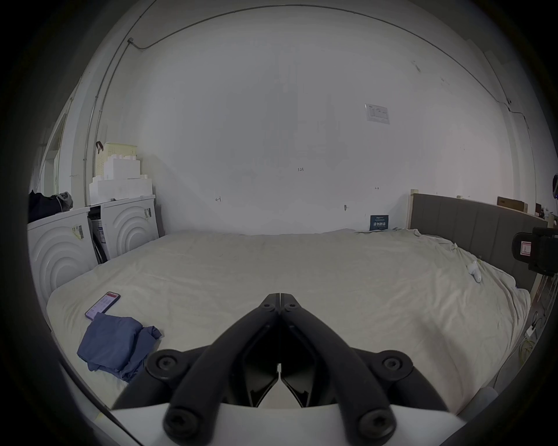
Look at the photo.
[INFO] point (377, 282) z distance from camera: 19 inches
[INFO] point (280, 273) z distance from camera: 23 inches
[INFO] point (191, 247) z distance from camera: 34 inches
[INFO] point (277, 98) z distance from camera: 40 inches
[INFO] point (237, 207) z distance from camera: 48 inches
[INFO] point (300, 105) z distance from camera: 40 inches
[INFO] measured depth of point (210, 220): 50 inches
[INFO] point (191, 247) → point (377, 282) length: 37 inches
